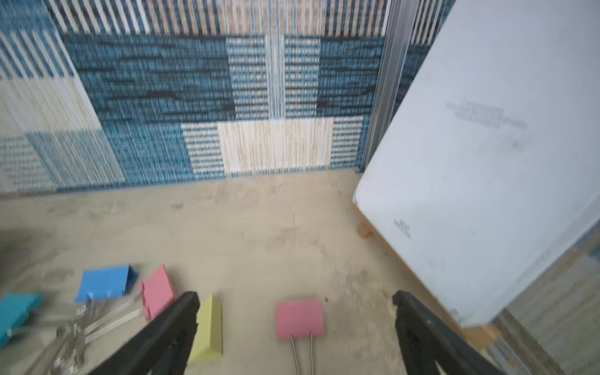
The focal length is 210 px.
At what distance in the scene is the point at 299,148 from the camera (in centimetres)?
50.0

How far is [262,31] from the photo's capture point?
1.242ft

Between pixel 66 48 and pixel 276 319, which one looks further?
pixel 66 48

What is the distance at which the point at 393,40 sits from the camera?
0.40m

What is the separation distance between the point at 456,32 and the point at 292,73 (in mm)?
278

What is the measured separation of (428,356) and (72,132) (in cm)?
59.6

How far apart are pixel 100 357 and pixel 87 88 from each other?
40.3cm

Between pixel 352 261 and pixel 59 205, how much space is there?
52.7 centimetres

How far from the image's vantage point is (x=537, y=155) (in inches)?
5.74

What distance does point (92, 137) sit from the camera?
413mm

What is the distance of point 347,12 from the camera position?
386 millimetres

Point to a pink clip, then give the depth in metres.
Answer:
[300,320], 0.227 metres

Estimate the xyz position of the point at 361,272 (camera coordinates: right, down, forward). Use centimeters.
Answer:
(8.9, 11.0, 28.8)

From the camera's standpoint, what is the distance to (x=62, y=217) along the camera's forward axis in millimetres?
362

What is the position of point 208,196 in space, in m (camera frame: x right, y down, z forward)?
(-0.172, 0.019, 0.414)

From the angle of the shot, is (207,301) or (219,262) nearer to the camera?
(207,301)

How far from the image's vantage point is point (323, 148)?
0.51 meters

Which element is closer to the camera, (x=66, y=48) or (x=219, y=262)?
(x=219, y=262)
